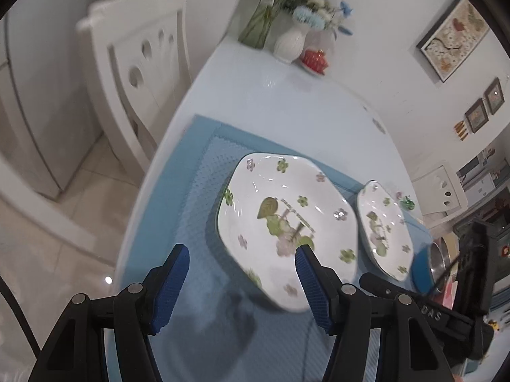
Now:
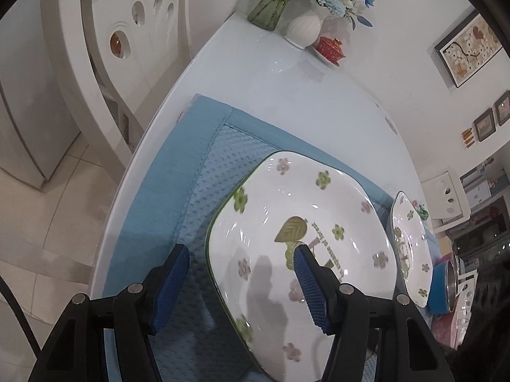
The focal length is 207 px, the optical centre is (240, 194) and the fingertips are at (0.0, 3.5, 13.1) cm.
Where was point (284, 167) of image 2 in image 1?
[251, 165]
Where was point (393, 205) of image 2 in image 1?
[362, 190]
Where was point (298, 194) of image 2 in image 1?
[267, 180]
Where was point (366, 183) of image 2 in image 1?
[336, 174]
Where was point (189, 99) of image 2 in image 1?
[190, 118]
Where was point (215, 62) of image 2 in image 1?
[209, 86]
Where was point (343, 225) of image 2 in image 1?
[305, 195]
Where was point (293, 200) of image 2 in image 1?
[264, 186]
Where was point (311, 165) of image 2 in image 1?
[275, 158]
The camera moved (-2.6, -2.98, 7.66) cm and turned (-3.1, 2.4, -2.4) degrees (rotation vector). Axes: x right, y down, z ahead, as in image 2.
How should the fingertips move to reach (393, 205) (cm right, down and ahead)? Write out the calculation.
Same point in image 1: (362, 190)
Lens distortion: too large to triangulate
Estimated depth ≈ 22.6 cm
Right of the camera ≈ 21.0 cm
Down from the camera ≈ 1.4 cm
From the fingertips = (right, down, depth) - fingertips = (21.0, 1.4, 22.6) - (0.0, 3.5, 13.1) = (21.0, -2.1, 9.5) cm
Is that point where the fingertips would close? no
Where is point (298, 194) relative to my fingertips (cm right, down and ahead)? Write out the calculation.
Same point in image 1: (267, 180)
Lens distortion: small
With the camera's turn undone = (267, 180) rotated by (3.1, -2.4, 2.4) degrees = (259, 170)
Disparity in x = 259 - 298 = -39 px
Pixels from centre = 259 - 240 = 19 px
Depth = (focal length · move right - pixels from centre · move ahead) / disparity = (207 · (-2.6) - 19 · 7.66) / (-39) = (-538.2 - 145.54) / (-39) = -683.74 / (-39) = 17.5 cm
Right of the camera ≈ 5.1 cm
Down from the camera ≈ -0.1 cm
From the fingertips = (right, down, depth) - fingertips = (5.1, -0.1, 17.5) - (0.0, 3.5, 13.1) = (5.1, -3.6, 4.4) cm
Is that point where the fingertips would close? no
